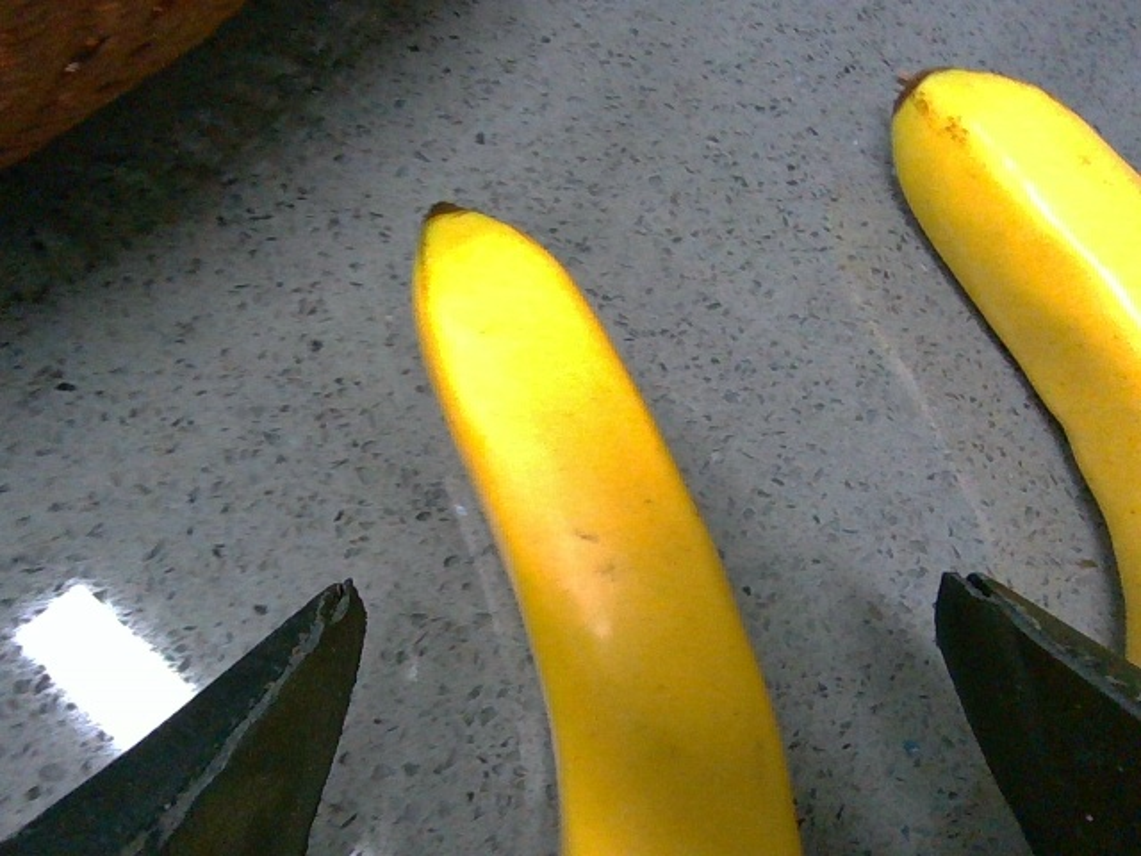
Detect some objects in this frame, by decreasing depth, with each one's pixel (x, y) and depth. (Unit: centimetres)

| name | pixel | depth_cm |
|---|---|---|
| yellow banana | [1034, 214] | 15.5 |
| yellow banana | [667, 740] | 9.7 |

